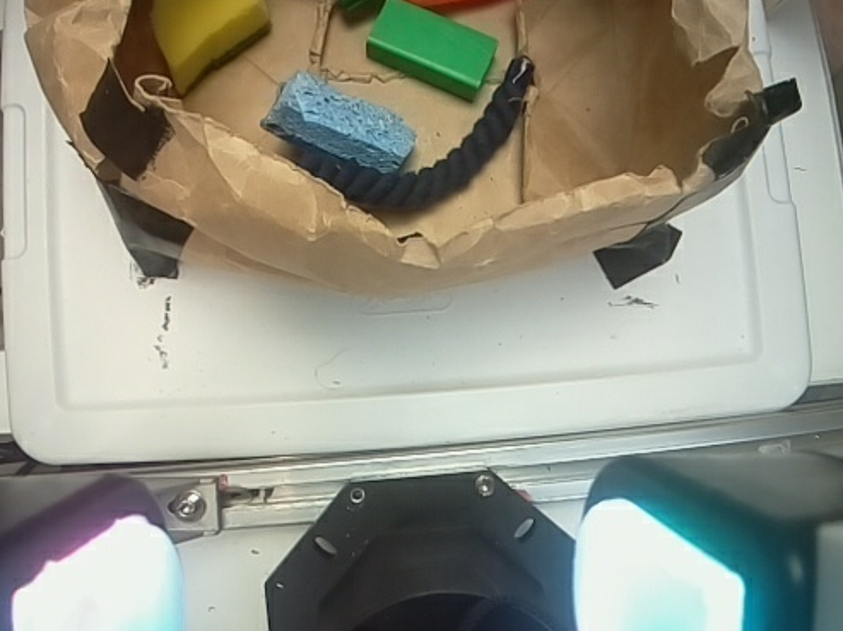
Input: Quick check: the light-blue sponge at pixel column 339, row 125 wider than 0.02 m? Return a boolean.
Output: True
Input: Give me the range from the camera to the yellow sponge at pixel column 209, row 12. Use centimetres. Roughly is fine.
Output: 26 cm.
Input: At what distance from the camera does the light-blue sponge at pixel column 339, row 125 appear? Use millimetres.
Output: 251 mm.
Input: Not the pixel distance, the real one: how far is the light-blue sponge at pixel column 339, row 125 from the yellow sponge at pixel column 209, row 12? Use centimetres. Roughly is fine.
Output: 9 cm.
